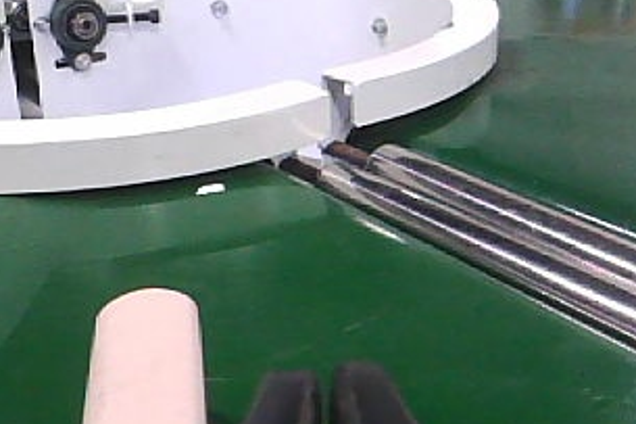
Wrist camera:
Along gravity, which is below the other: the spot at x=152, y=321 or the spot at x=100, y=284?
the spot at x=100, y=284
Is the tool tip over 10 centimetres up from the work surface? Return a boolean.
true
